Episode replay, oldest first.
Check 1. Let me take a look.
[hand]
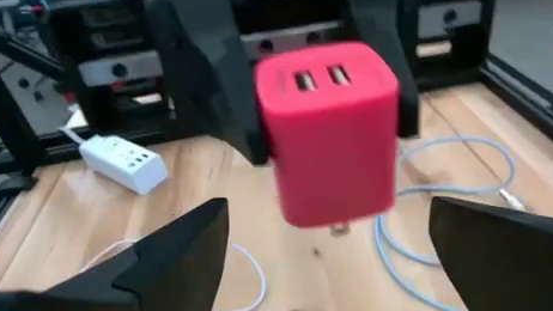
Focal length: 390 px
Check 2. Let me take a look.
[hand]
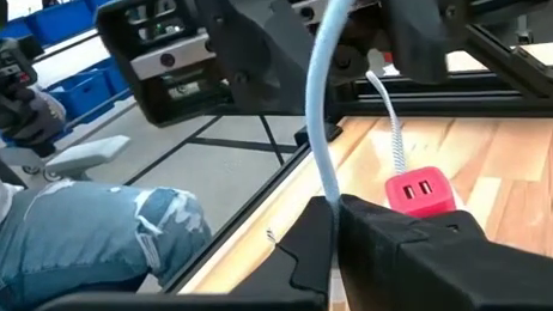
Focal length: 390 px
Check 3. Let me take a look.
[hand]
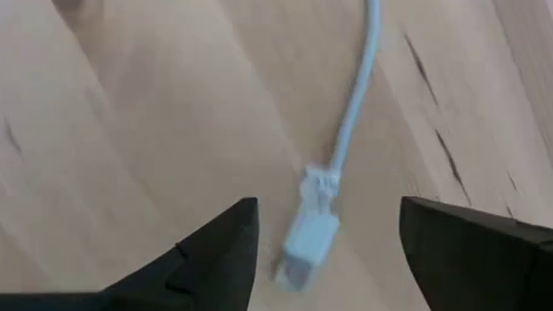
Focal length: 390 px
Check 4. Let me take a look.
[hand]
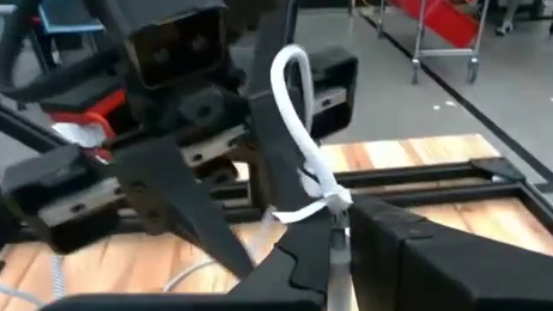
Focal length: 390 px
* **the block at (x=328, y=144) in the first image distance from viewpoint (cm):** 8.9
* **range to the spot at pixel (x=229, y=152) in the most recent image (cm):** 21.7
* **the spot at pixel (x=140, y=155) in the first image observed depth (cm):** 53.0
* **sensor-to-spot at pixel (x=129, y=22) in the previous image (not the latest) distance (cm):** 11.4
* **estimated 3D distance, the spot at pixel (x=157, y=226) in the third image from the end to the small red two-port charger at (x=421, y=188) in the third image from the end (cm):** 55.2
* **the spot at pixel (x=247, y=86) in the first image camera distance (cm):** 10.6
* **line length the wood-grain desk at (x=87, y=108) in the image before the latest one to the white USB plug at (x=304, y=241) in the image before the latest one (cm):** 8.0
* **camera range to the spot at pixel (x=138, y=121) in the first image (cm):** 17.8
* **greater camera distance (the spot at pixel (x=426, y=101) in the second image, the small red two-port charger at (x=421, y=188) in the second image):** spot at pixel (x=426, y=101) in the second image
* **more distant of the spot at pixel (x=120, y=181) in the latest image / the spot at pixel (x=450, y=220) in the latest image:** spot at pixel (x=450, y=220) in the latest image
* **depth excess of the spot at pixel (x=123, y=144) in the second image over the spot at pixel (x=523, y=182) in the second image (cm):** 64.1
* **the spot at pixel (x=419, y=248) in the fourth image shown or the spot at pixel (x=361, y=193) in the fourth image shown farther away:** spot at pixel (x=361, y=193) in the fourth image shown
